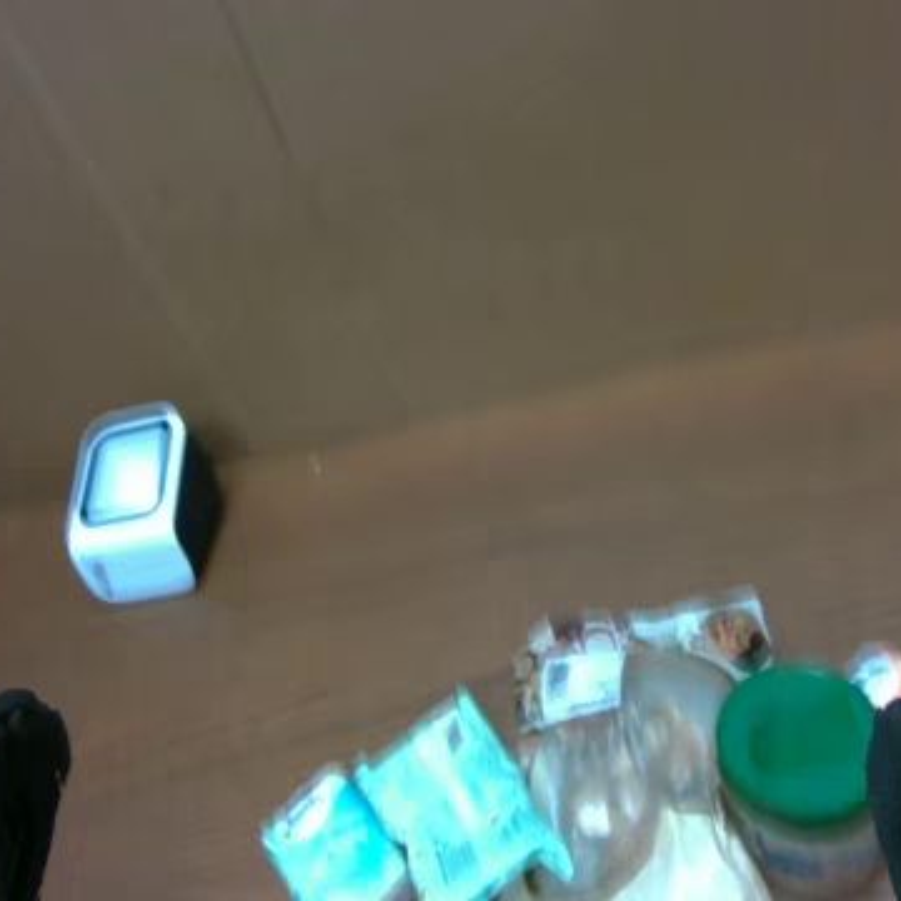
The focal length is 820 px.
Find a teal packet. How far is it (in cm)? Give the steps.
Location: (446, 789)
Edges: (405, 850), (521, 780)
Apparent size = √((521 − 405)² + (850 − 780)²) = 135 px
Real size ≈ 6.5 cm
Depth = focal length × real size ÷ apparent size = 820 × 6.5 ÷ 135 = 39.5 cm
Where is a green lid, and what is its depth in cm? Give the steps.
Location: (797, 714)
Edges: (785, 823), (800, 666)
Apparent size = √((800 − 785)² + (823 − 666)²) = 158 px
Real size ≈ 6.4 cm
Depth = focal length × real size ÷ apparent size = 820 × 6.4 ÷ 158 = 33.2 cm
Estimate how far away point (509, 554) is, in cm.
54.9
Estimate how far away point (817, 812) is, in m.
0.300
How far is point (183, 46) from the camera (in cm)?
50.3
